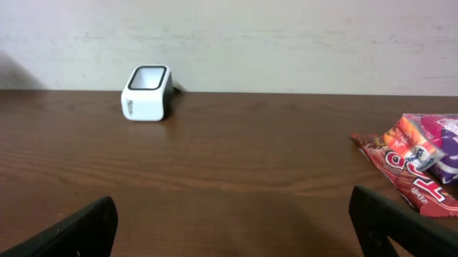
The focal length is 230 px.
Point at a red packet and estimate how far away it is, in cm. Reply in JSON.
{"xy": [428, 198], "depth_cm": 27.7}
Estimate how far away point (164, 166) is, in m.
0.369
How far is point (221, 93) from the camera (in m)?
0.614
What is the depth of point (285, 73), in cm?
56.3
